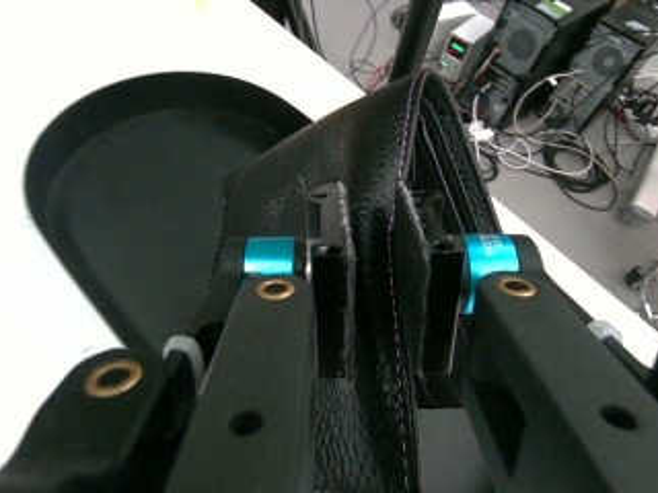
In terms of distance to the camera, between the spot at 286,364 and the folded wallet seen at 383,206 the larger belongs to the folded wallet seen at 383,206.
In the depth comparison of the spot at 593,352 and the spot at 13,120, the closer one is the spot at 593,352.
As far as I can tell, the spot at 597,68 is 49.3 in from the camera.
The vector from the tray seen at 136,194 to the folded wallet seen at 383,206 has a length of 7.3 in.
From the spot at 593,352 to the spot at 601,21 it is 58.5 in.
From the lens, the tray seen at 136,194 is about 10.0 in away.
